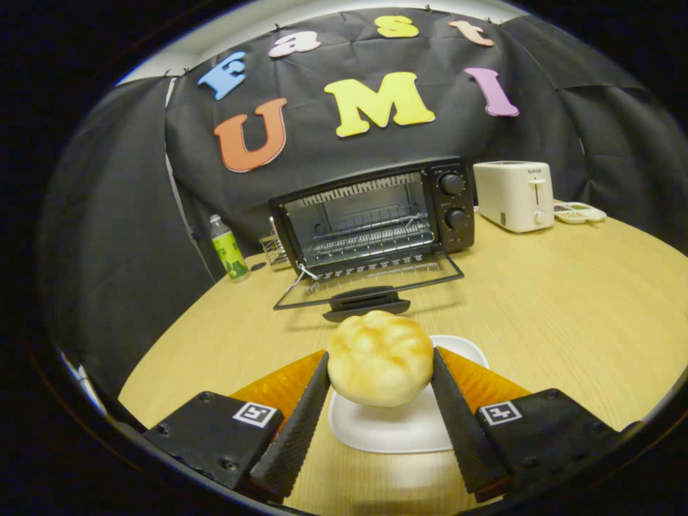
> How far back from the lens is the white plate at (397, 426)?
5.1 in
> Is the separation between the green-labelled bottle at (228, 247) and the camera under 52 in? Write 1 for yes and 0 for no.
1
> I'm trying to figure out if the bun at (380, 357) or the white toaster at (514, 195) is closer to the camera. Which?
the bun
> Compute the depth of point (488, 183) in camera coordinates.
16.7 in
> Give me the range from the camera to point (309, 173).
29.1 in
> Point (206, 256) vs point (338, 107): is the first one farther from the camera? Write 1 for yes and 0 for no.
1
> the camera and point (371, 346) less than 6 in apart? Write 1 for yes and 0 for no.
1
